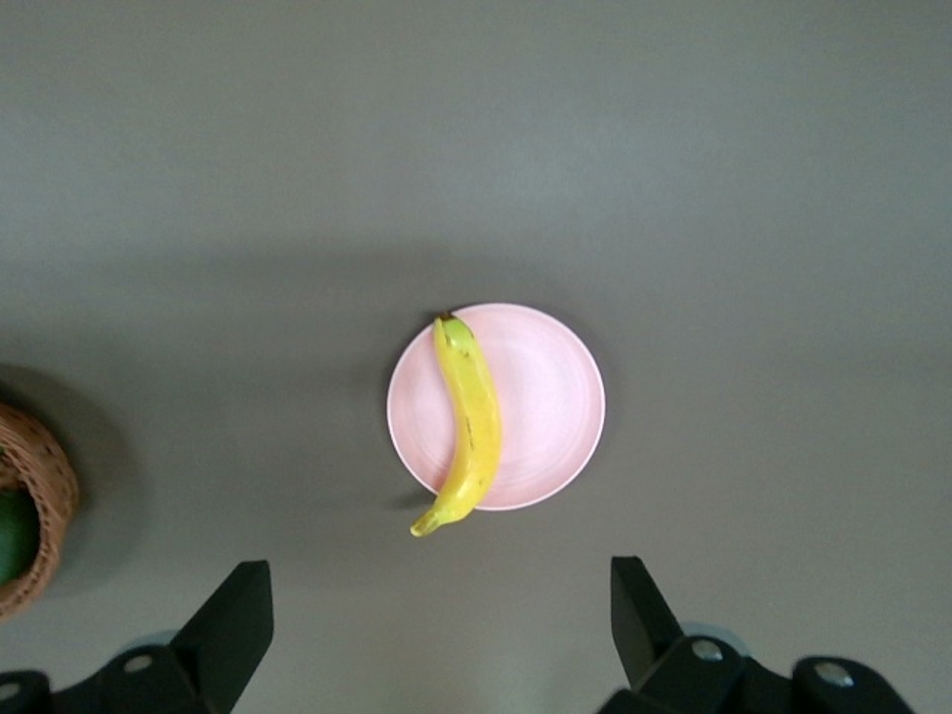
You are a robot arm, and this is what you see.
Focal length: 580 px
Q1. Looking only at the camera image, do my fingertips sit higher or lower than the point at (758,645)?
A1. higher

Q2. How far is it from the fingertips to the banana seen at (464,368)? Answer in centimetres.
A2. 33.0

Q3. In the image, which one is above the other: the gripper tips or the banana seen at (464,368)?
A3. the banana seen at (464,368)

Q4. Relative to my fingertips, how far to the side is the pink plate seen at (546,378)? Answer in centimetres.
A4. right: 7.6

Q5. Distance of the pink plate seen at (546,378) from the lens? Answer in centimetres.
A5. 53.1

